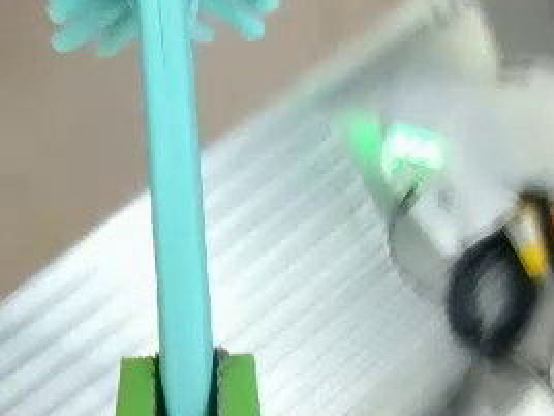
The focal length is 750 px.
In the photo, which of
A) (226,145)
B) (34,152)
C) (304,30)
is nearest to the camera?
(34,152)

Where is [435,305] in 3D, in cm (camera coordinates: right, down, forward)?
(19.6, 11.8, 90.6)

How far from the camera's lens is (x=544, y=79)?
26.06 inches

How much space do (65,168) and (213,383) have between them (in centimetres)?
42.0

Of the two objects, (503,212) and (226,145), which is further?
(503,212)

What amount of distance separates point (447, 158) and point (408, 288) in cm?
19.1

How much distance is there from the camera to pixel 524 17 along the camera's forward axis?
1995mm

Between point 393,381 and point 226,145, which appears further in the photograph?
point 393,381

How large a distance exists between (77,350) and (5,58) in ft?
1.04

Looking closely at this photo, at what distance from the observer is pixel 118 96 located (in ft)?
1.76

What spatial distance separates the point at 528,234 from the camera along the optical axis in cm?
87.2

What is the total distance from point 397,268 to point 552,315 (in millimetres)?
256

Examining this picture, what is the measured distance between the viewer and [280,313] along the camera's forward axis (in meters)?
0.80

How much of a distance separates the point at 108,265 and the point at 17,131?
0.731ft

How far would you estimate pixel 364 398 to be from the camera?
34.63 inches

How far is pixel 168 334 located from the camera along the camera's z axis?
0.436 feet

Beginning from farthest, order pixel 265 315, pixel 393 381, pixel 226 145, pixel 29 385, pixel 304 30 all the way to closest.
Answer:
1. pixel 393 381
2. pixel 265 315
3. pixel 226 145
4. pixel 29 385
5. pixel 304 30

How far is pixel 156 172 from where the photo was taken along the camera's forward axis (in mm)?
138

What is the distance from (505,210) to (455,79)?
0.519ft

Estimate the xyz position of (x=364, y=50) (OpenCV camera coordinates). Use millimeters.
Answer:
(98, -168, 799)

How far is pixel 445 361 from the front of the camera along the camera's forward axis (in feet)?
3.06

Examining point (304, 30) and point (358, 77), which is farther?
point (358, 77)

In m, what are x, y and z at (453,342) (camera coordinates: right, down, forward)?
(0.228, 0.169, 0.933)
